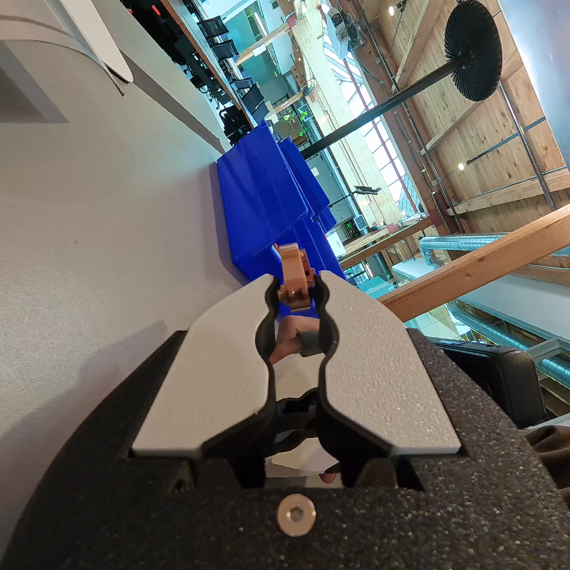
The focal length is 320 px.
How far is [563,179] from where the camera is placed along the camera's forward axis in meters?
2.90

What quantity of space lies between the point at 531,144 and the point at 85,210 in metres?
4.45

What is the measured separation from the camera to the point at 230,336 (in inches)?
3.65

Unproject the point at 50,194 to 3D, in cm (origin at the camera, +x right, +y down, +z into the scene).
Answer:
(-11.4, -4.4, 16.2)

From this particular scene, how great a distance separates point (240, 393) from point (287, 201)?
312 millimetres

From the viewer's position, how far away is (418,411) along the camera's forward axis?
2.67 inches

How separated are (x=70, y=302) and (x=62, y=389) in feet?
0.13

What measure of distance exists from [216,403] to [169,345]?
26 millimetres

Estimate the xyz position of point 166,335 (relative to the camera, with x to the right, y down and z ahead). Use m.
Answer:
(-0.070, 0.030, 0.188)

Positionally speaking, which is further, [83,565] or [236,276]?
[236,276]

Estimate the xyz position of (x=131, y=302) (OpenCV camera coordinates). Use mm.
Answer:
(-84, 10, 176)

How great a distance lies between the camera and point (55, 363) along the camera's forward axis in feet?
0.39

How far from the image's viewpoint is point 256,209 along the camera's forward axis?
1.280 ft

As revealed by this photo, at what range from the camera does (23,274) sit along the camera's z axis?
0.13 metres

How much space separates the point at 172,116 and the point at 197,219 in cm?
19.3

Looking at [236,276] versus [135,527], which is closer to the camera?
[135,527]

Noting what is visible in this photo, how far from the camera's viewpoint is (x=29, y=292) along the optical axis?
126 millimetres

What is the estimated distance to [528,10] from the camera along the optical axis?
6.042 feet

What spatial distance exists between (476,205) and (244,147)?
5173 mm

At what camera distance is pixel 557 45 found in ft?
5.94
